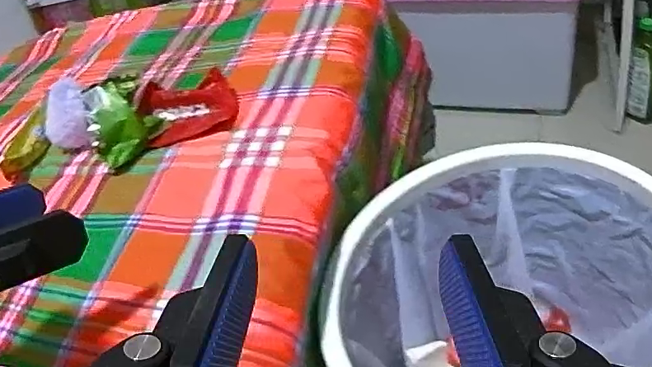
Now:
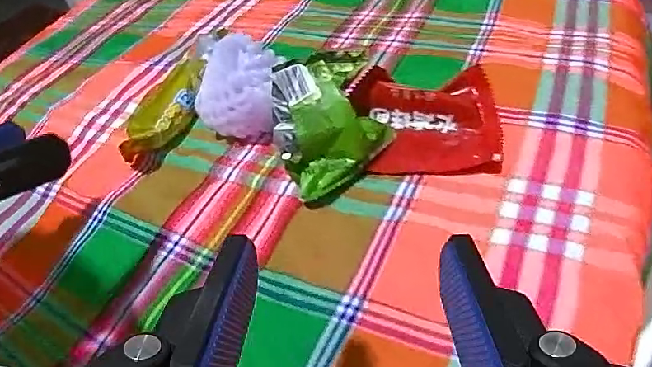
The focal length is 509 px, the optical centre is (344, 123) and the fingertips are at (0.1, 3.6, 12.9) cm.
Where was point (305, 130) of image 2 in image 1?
[104, 126]
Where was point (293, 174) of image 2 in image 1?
[104, 158]
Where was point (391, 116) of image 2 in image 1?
[167, 113]
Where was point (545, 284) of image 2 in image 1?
[246, 183]
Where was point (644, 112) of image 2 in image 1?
[351, 74]
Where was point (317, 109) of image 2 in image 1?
[109, 111]
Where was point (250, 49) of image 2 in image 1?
[73, 87]
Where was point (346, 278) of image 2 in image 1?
[132, 207]
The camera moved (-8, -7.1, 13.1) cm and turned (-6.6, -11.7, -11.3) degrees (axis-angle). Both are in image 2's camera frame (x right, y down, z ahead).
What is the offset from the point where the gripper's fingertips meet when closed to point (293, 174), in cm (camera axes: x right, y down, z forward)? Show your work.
Same point in image 1: (104, 158)
Lens distortion: significant, but it mostly cancels in the depth
Without the rotation = (104, 158) rotated by (6.6, 11.7, 11.3) degrees = (224, 64)
Disparity in y = 64 - 174 = -110 px
Pixels from centre = 64 - 123 = -59 px
Depth = (focal length · move down - pixels from centre · move ahead) / disparity = (509 · (-7.1) - (-59) · 13.1) / (-110) = (-3613.9 - (-772.9)) / (-110) = -2841 / (-110) = 25.8 cm
Right of the camera = (x - centre x) · depth / focal length = (293 - 344) · 25.8 / 509 = -2.6 cm
Down from the camera = (y - centre y) · depth / focal length = (174 - 123) · 25.8 / 509 = 2.6 cm
Offset = (right, down, depth) - fingertips = (-2.6, 2.6, 25.8) - (0.1, 3.6, 12.9) = (-2.7, -1.0, 12.9) cm
Would the fingertips close on that exact spot? no
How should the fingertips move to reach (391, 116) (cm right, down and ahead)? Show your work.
Same point in image 1: (167, 113)
Lens distortion: too large to triangulate
Depth by eye ≈ 28.2 cm
Right of the camera = (x - centre x) · depth / focal length = (391 - 344) · 28.2 / 509 = 2.6 cm
Down from the camera = (y - centre y) · depth / focal length = (116 - 123) · 28.2 / 509 = -0.4 cm
Offset = (right, down, depth) - fingertips = (2.6, -0.4, 28.2) - (0.1, 3.6, 12.9) = (2.5, -4.0, 15.3) cm
Would the fingertips close on that exact spot? no
